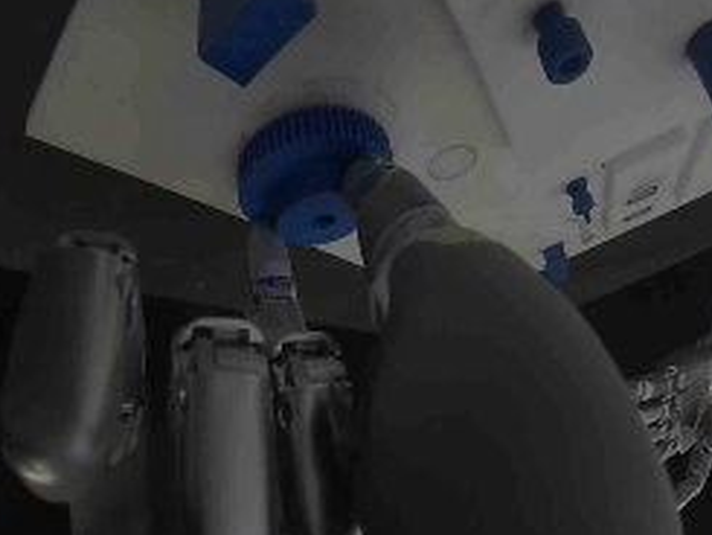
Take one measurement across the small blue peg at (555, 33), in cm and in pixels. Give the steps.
Physical size: about 1.7 cm
Opposite edges: (542, 7), (577, 77)
Size in pixels = sqrt((577 - 542)^2 + (77 - 7)^2) = 78 px
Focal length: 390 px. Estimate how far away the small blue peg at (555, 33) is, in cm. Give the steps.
Distance from the camera = focal length * physical size / size in pixels = 390 * 1.7 / 78 = 8.5 cm
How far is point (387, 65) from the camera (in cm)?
11.2
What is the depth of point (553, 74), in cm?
8.5
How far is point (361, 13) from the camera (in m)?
0.094
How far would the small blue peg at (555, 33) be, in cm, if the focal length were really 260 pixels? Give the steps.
Distance from the camera = focal length * physical size / size in pixels = 260 * 1.7 / 78 = 5.7 cm
